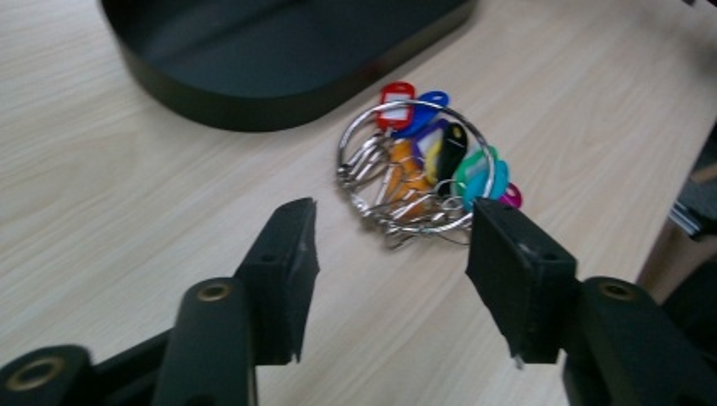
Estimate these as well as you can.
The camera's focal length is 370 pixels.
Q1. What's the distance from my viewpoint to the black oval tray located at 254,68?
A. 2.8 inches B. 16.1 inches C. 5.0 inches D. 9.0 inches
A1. D

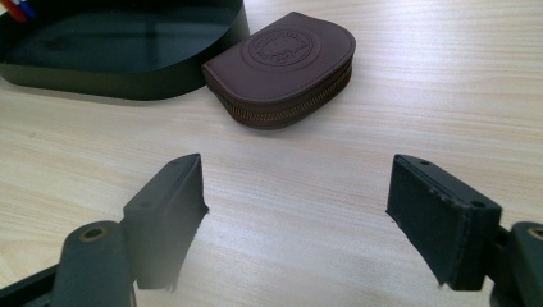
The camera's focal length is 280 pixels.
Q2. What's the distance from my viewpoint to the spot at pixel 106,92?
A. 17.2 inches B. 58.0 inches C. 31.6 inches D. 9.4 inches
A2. D

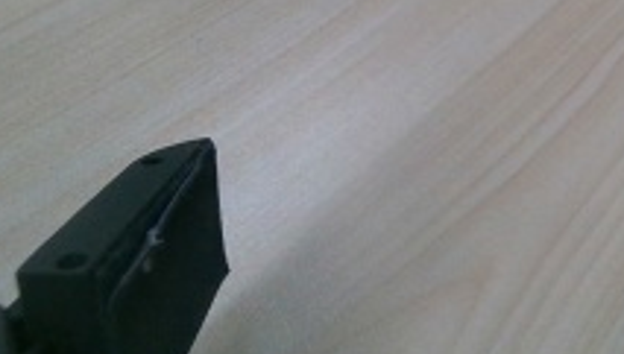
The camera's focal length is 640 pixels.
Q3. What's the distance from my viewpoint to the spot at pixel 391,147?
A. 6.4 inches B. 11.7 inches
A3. A

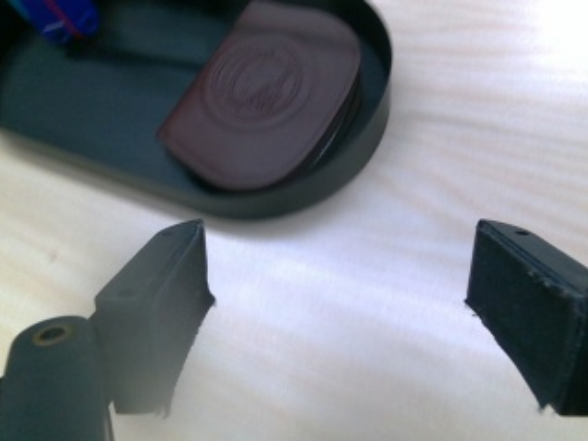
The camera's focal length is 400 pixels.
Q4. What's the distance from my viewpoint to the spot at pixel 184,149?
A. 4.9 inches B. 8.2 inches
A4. B

